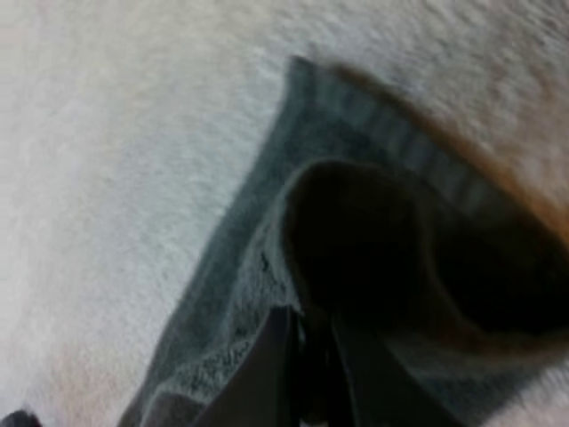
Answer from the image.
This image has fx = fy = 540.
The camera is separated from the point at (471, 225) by 15.8 cm.
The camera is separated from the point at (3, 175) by 36.6 cm.
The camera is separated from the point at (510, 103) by 14.0 cm.
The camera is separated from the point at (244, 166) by 21.1 cm.
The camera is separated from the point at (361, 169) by 16.5 cm.
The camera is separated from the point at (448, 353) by 15.9 cm.
